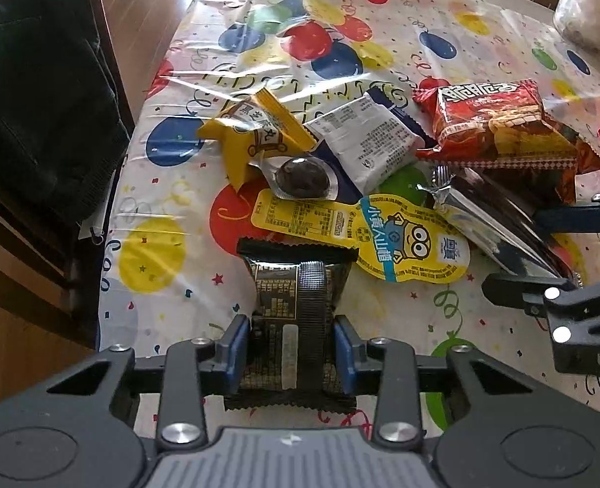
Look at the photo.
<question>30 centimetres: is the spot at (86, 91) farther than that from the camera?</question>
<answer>yes</answer>
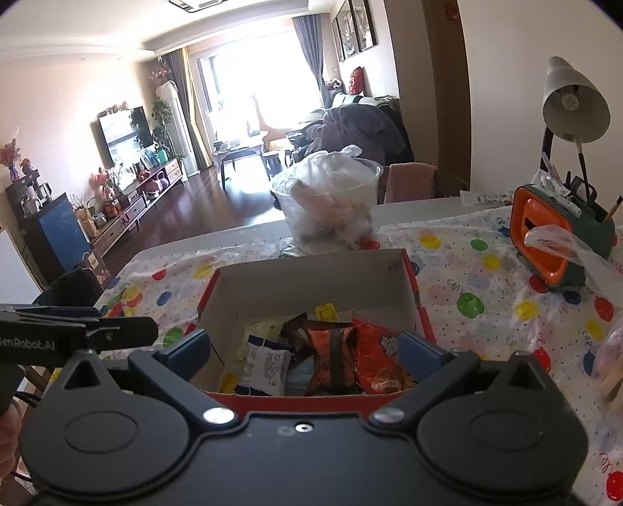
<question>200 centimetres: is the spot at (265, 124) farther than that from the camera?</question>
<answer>yes</answer>
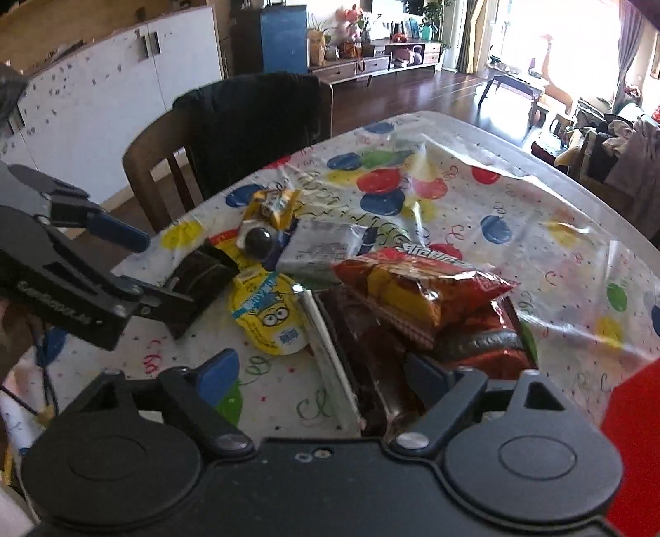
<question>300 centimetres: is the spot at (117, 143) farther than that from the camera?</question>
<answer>no</answer>
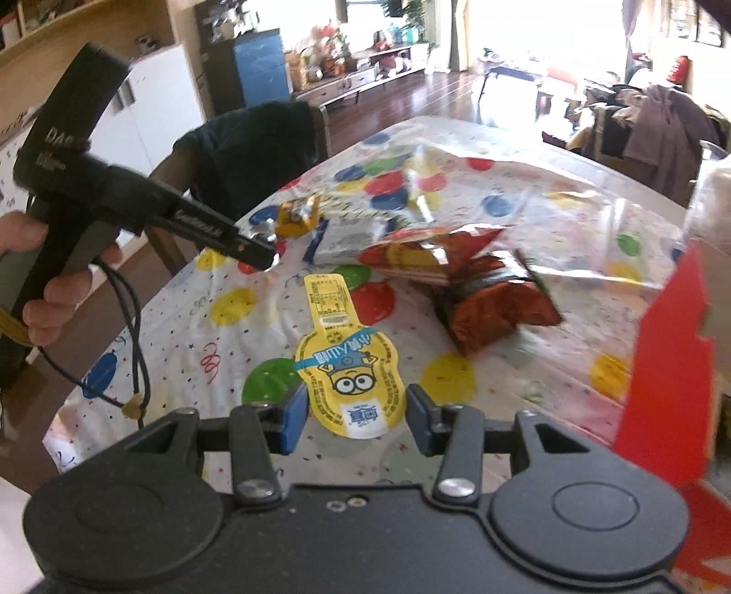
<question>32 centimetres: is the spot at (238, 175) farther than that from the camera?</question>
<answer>yes</answer>
